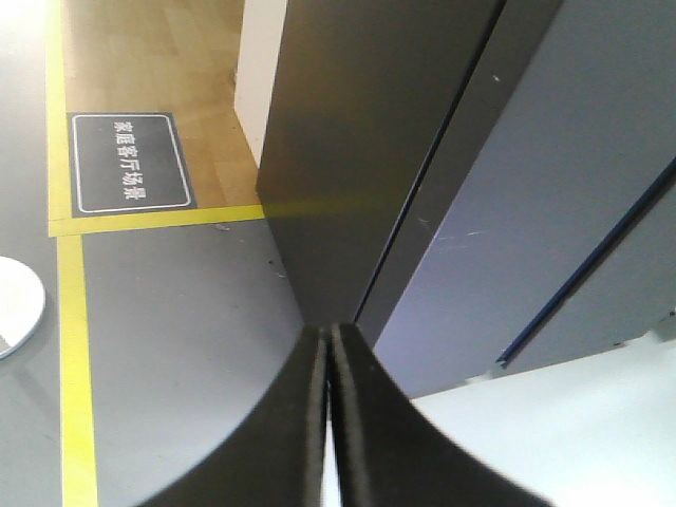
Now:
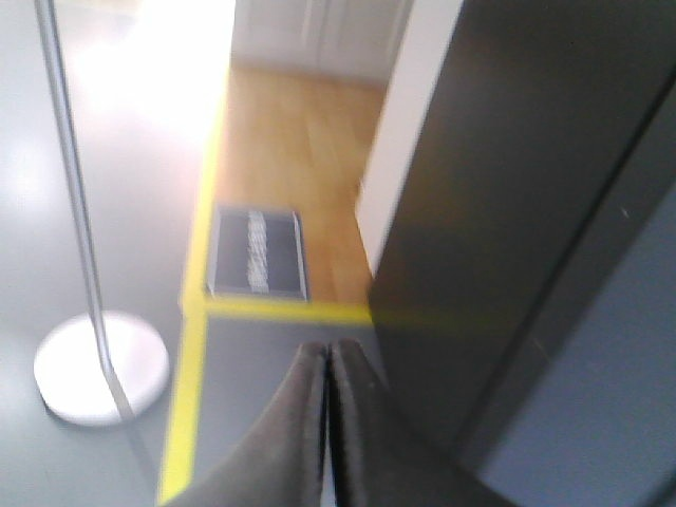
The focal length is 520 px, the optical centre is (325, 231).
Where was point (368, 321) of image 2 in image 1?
[260, 217]
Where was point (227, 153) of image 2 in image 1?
[74, 50]
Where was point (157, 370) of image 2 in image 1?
[32, 302]
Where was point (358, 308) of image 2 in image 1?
[249, 205]
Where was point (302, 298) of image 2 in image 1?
[187, 203]
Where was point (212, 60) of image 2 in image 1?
out of view
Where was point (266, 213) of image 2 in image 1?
[133, 118]
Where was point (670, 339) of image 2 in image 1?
[537, 198]
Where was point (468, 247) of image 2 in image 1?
[348, 131]
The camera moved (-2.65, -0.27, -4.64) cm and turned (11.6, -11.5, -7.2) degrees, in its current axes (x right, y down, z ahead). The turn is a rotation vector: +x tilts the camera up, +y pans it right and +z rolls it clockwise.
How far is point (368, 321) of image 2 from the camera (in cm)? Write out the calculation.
In image 1: (260, 217)
Lens distortion: small
With the camera's turn undone = (260, 217) rotated by (-11.6, 11.5, 7.2) degrees = (360, 322)
Shift in x = 360 - 368 = -8 px, too small to triangulate
Depth ≈ 151.7 cm
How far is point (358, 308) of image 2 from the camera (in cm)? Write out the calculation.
In image 1: (249, 205)
Lens distortion: small
With the camera's turn undone = (249, 205) rotated by (-11.6, 11.5, 7.2) degrees = (351, 308)
Shift in x = 351 - 358 = -7 px, too small to triangulate
Depth ≈ 155.2 cm
